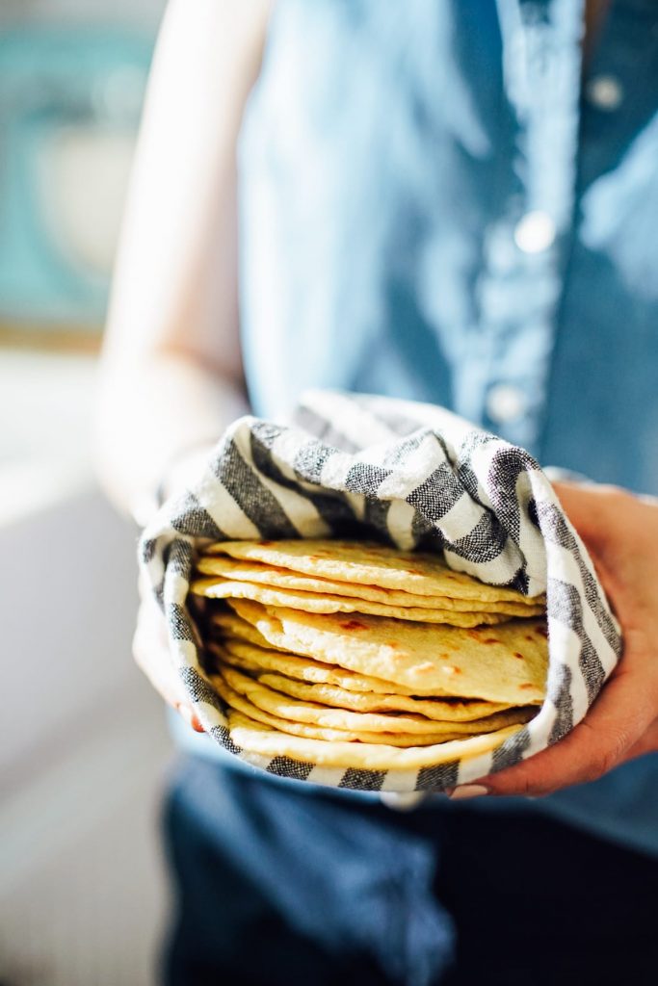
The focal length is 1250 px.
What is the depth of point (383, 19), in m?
0.708
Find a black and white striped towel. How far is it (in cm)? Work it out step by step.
Location: (404, 509)
Edge pixels: (198, 479), (617, 628)
Apparent size = √((617 − 198)² + (628 − 479)²) = 445 px
Actual size ≈ 19.5 cm
Depth = focal length × actual size ÷ apparent size = 1250 × 19.5 ÷ 445 = 54.8 cm
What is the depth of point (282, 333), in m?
0.778
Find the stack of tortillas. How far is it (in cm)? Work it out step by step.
Location: (365, 653)
Edge pixels: (205, 626), (542, 683)
Apparent size = √((542 − 205)² + (683 − 626)²) = 342 px
Actual size ≈ 14.9 cm
Depth = focal length × actual size ÷ apparent size = 1250 × 14.9 ÷ 342 = 54.5 cm
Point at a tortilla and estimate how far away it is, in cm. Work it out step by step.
Location: (351, 588)
Edge pixels: (197, 565), (539, 612)
Apparent size = √((539 − 197)² + (612 − 565)²) = 345 px
Actual size ≈ 15.1 cm
Depth = focal length × actual size ÷ apparent size = 1250 × 15.1 ÷ 345 = 54.7 cm
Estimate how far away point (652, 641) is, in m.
0.563
